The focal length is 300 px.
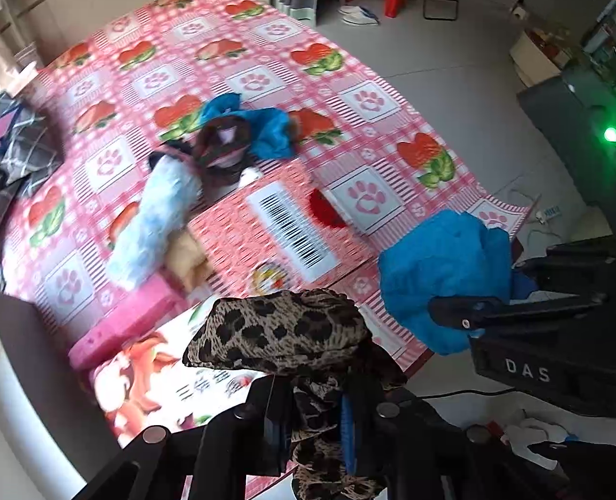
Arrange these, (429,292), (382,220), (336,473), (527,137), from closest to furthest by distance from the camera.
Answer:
(336,473) → (429,292) → (382,220) → (527,137)

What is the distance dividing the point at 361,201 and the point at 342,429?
298 mm

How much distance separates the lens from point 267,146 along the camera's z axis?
0.321 metres

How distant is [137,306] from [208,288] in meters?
0.079

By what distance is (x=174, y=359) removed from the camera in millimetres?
209

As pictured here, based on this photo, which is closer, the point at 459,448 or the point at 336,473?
the point at 459,448

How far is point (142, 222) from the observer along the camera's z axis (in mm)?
246

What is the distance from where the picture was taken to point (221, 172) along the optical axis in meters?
0.312

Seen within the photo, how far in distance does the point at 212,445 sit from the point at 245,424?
0.013 metres

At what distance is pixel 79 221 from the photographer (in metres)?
0.304

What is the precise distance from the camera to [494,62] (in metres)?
1.545

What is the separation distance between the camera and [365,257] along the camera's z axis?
163mm

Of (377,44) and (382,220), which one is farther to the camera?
(377,44)

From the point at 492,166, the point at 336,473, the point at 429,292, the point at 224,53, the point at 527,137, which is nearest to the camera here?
the point at 336,473

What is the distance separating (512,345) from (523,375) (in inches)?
0.48

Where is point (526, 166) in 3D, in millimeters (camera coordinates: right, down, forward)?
(1104, -461, 1189)

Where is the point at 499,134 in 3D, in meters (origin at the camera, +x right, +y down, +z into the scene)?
(0.979, -0.623, 1.235)

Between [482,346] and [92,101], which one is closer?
[482,346]

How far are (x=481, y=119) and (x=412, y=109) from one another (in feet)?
3.962

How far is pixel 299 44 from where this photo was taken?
0.445 metres

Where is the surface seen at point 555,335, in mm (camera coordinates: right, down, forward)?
(85, 27, 74)

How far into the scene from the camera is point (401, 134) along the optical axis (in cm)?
39.2

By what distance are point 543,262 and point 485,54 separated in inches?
93.32
